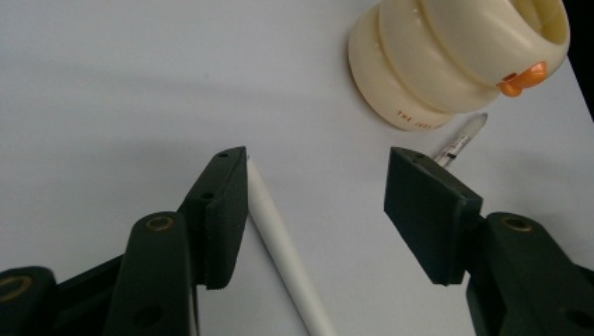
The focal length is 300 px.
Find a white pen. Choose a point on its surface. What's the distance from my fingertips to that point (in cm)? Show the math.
Where the fingertips would meet: pixel (324, 185), depth ≈ 11.2 cm
White pen: pixel (280, 245), depth ≈ 15.2 cm
Ahead = object depth - fingertip depth = 15.2 - 11.2 = 4.0 cm
Right of the fingertips ≈ -1.8 cm
Down from the fingertips ≈ 3.3 cm
Straight-line distance = √(ahead² + right² + down²) = √(4.0² + (-1.8)² + 3.3²) = 5.5 cm
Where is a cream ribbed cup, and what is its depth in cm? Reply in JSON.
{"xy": [454, 56], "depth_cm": 16.2}
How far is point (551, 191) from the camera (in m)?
0.32
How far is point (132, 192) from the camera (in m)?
0.13
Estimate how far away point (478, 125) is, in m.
0.27
